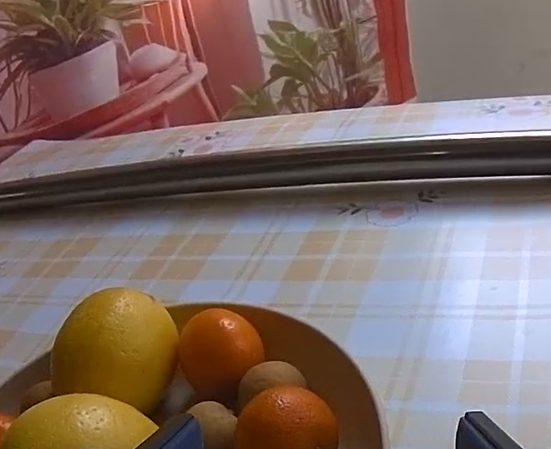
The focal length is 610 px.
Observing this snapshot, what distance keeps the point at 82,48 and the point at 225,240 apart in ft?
1.961

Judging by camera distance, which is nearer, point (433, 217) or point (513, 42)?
point (433, 217)

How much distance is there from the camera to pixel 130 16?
2.945 ft

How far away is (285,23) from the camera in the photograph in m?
1.083

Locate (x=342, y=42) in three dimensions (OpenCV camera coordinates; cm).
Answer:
(12.4, -35.2, 116.7)

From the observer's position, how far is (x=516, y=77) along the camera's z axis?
1.360 meters

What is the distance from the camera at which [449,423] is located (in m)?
0.222

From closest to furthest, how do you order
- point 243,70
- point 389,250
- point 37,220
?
point 389,250
point 37,220
point 243,70

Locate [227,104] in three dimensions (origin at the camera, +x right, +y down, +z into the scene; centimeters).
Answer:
(-8.3, -20.4, 105.4)

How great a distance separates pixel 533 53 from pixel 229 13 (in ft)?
2.413

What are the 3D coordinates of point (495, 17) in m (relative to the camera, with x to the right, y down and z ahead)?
(0.488, -0.480, 1.305)

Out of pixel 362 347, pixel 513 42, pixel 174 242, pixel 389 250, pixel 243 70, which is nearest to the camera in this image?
pixel 362 347

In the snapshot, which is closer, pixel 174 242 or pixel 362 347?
pixel 362 347

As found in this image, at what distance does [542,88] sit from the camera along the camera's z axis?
53.32 inches

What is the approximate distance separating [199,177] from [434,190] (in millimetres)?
168

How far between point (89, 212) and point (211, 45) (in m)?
0.589

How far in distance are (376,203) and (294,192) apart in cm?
6.4

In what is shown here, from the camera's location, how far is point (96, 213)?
1.590 ft

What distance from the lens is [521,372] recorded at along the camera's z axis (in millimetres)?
233

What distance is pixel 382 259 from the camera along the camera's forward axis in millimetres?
328

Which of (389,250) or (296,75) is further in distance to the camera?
(296,75)

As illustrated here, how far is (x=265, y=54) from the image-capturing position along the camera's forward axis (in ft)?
3.534

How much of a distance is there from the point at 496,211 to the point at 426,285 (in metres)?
0.074
